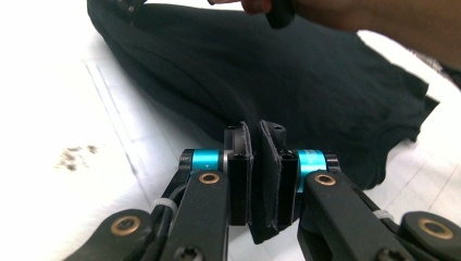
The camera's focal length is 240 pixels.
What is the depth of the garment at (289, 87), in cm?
23.2
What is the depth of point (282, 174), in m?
0.078
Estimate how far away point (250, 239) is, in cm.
12.9
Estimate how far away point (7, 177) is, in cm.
10.9
